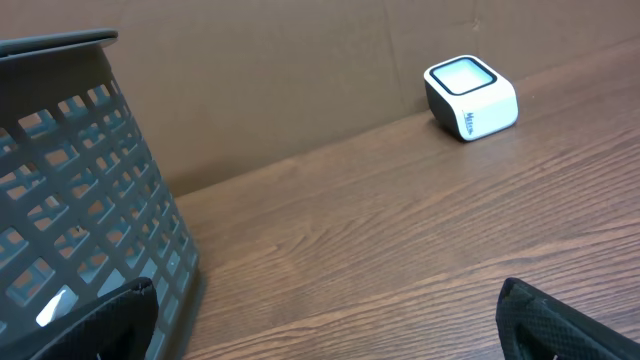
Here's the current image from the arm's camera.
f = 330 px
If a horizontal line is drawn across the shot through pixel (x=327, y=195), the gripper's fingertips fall below it.
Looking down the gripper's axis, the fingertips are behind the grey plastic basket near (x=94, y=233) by 11 centimetres.
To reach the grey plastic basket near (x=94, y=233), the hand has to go left.
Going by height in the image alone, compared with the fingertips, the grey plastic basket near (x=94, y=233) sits higher.
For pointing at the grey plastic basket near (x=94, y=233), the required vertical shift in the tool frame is down.
